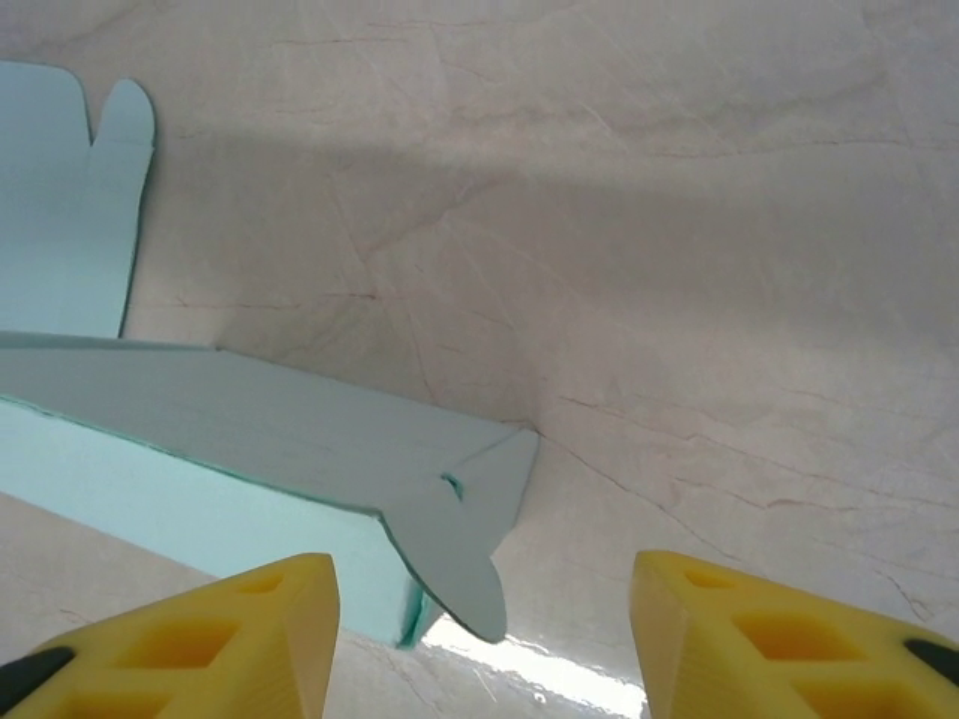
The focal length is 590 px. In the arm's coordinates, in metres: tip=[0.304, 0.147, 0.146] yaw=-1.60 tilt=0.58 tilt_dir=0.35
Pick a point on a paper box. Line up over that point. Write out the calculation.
Paper box: pixel (228, 463)
Going straight down, the gripper lands at: (564, 479)
Error right in the picture ≈ -0.061 m
Error up in the picture ≈ 0.016 m
Picture right, in the arm's axes = (cos(yaw), sin(yaw)) = (cos(-1.60), sin(-1.60)) = (-0.029, -1.000)
Picture up, in the arm's axes = (-sin(yaw), cos(yaw)) = (1.000, -0.029)
Move = error right * picture right + error up * picture up = -0.061 * (-0.029, -1.000) + 0.016 * (1.000, -0.029) = (0.018, 0.061) m
Target = tip + move = (0.304, 0.147) + (0.018, 0.061) = (0.322, 0.208) m
Length of the move = sqrt(0.018^2 + 0.061^2) = 0.064 m
Lined up before moving (within 0.02 m)? 0.064 >= 0.02, so no
